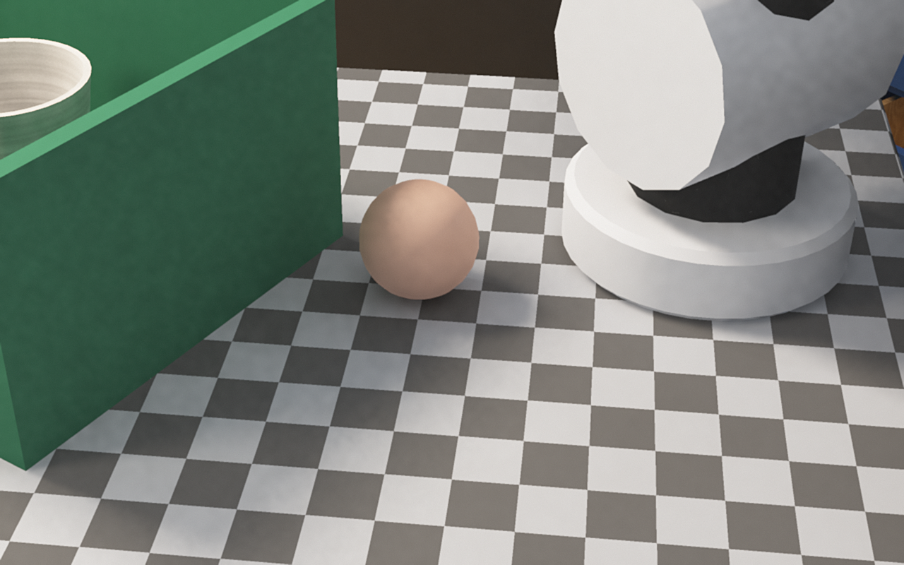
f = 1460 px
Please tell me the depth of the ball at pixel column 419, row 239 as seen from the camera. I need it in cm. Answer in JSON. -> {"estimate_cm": 61.0}
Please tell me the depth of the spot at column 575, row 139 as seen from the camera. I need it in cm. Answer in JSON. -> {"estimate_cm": 76.9}
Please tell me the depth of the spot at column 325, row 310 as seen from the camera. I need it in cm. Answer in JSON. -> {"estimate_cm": 63.6}
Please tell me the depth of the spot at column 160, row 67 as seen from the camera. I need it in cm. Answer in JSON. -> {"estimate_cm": 68.9}
